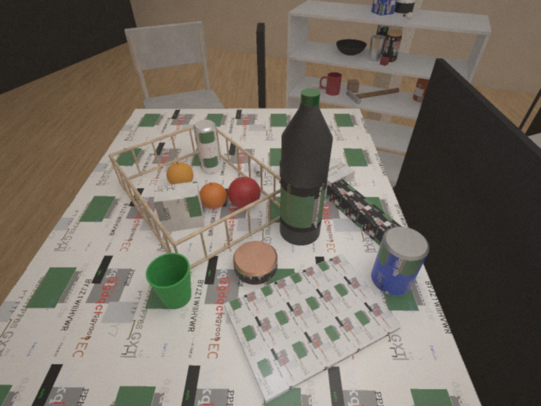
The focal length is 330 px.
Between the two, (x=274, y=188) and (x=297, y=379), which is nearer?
(x=297, y=379)

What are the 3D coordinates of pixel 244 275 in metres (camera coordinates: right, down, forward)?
(-0.047, 0.131, 0.597)

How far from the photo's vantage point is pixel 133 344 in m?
0.534

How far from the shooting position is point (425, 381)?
48.9 cm

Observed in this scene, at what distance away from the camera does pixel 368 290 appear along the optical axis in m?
0.595

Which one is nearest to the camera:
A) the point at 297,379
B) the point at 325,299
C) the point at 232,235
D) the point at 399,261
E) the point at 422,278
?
the point at 297,379

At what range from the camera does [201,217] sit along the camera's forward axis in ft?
2.320

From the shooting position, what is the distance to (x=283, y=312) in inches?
22.21

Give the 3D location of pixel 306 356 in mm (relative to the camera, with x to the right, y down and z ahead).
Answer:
(55, 238, 508)

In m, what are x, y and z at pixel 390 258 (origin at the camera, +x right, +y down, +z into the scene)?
(0.198, 0.092, 0.543)

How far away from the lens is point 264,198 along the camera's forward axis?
2.180 ft

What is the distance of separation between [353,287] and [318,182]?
0.203m

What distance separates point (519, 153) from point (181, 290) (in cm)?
72.3

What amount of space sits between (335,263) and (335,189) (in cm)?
19.1

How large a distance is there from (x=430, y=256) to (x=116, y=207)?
94.6 cm

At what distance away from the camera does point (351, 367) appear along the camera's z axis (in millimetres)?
505

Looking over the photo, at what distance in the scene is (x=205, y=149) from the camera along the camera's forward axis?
32.00 inches

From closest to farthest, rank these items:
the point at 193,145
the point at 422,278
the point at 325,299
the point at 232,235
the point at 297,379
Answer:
the point at 297,379
the point at 325,299
the point at 422,278
the point at 232,235
the point at 193,145

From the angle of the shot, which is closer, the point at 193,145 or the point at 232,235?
the point at 232,235

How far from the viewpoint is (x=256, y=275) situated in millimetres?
593

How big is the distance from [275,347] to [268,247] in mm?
185

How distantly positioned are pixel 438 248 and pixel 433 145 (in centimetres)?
32.9

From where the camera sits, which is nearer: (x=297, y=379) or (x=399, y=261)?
(x=297, y=379)
